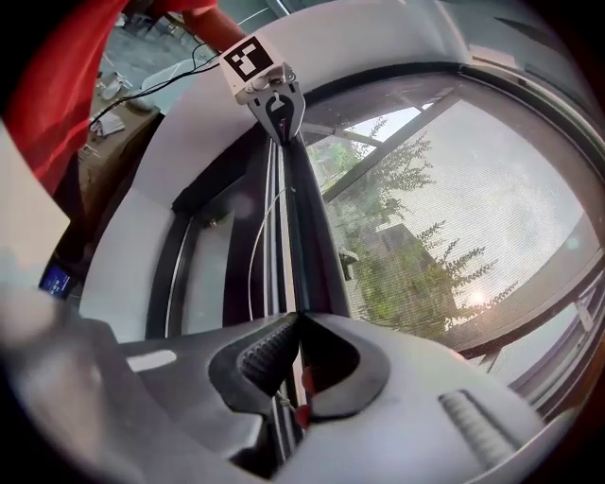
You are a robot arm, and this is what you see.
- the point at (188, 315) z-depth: 51 cm.
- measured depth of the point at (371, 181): 51 cm.
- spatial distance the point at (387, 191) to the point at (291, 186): 44 cm.
